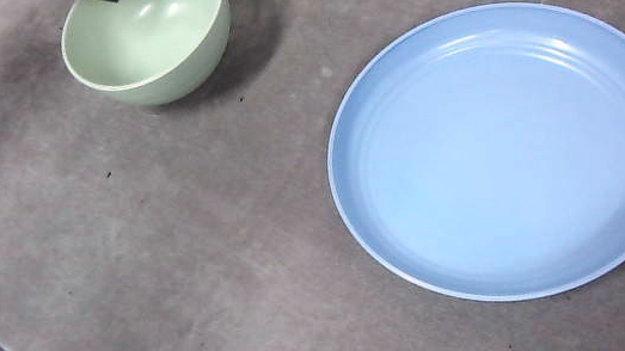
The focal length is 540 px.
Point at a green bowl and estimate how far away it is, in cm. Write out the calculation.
Location: (147, 36)
Opposite edges: (62, 37), (228, 37)
Apparent size = 228 - 62 = 166 px
Actual size ≈ 12.5 cm
Depth = focal length · actual size / apparent size = 540 · 12.5 / 166 = 40.7 cm
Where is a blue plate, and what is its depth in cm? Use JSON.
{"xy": [498, 148], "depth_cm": 34.5}
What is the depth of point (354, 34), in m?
0.411
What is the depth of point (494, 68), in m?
0.364
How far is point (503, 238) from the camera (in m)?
0.325
